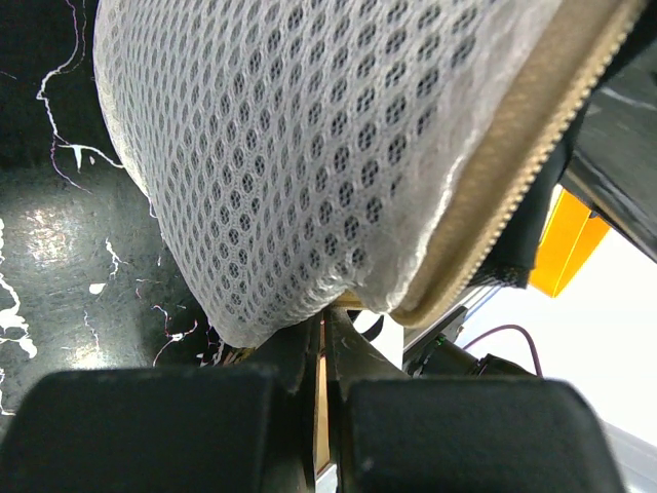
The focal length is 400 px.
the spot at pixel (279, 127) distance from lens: 3 inches
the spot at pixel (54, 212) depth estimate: 6 inches
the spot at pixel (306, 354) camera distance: 3 inches
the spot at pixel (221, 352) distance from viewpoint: 10 inches
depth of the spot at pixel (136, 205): 7 inches
